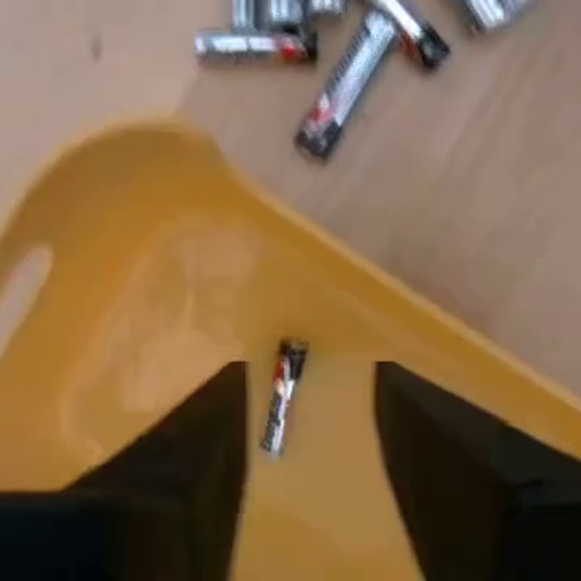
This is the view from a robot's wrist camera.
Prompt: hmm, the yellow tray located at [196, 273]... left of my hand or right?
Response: The answer is left.

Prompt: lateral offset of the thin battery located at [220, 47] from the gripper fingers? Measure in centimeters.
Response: From here, 2.5 centimeters left.

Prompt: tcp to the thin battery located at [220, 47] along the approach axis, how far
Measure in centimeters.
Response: Approx. 10.3 centimeters.

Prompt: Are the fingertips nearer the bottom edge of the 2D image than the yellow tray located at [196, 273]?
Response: Yes.

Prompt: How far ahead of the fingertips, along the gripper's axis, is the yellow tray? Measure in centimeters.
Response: It's 9.0 centimeters.

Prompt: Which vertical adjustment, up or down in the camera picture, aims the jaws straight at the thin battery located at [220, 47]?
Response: Shift up, then it points at the thin battery located at [220, 47].

